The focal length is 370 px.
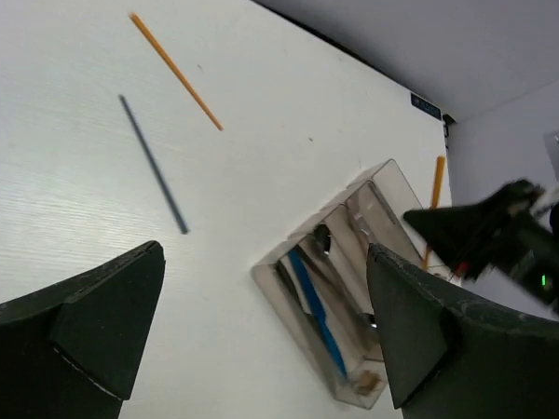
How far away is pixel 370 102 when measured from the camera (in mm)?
717

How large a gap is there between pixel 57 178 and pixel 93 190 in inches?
1.47

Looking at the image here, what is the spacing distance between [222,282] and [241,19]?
41.8 cm

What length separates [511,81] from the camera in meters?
0.75

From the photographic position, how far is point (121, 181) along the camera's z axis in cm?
42.4

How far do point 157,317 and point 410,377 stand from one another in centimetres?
36.4

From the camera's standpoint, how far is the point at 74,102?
414 millimetres

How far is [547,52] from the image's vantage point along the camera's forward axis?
672 millimetres

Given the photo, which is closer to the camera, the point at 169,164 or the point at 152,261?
the point at 152,261

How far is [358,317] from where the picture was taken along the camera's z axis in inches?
22.31

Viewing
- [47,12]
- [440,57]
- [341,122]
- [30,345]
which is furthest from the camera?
[440,57]

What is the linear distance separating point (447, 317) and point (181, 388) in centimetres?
40.0

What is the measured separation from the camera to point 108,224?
15.94 inches

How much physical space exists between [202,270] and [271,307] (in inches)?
4.30

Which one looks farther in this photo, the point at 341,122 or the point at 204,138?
the point at 341,122

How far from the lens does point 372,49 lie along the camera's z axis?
72.4cm

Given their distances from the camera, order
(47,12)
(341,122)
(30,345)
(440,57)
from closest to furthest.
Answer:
(30,345)
(47,12)
(341,122)
(440,57)

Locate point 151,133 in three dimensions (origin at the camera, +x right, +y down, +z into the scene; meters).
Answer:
(-0.161, -0.095, 0.457)

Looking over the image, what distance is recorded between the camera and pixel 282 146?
1.867ft

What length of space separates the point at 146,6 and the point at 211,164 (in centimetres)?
23.5

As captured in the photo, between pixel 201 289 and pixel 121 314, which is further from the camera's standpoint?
pixel 201 289

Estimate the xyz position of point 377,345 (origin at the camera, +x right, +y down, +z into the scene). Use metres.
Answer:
(0.152, 0.211, 0.565)

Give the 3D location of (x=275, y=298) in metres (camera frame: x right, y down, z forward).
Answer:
(-0.006, 0.121, 0.497)
